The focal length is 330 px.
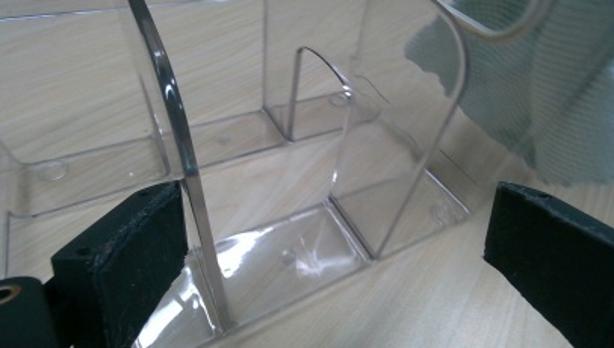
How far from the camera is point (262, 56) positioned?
0.31 m

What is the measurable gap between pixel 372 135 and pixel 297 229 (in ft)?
0.34

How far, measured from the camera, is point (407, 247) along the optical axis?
18.8 centimetres

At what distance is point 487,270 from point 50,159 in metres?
0.27

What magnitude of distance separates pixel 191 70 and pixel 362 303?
0.23 metres

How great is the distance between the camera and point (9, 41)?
286mm

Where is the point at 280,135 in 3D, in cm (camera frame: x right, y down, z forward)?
(-1.9, -2.8, 24.0)

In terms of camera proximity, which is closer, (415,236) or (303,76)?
(415,236)

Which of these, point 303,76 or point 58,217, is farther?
point 303,76

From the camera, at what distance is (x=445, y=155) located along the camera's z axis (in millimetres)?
244

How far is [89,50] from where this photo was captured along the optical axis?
290 millimetres

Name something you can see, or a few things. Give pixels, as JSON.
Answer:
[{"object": "curved clear wall", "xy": [174, 142]}]

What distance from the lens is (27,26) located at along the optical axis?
0.31 meters

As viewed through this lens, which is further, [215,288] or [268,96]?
[268,96]

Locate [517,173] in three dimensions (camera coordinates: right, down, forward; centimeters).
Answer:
(15.3, -0.1, 23.6)

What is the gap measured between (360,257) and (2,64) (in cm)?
31.7

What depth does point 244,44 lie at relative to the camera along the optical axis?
321 mm

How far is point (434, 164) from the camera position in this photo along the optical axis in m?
0.24
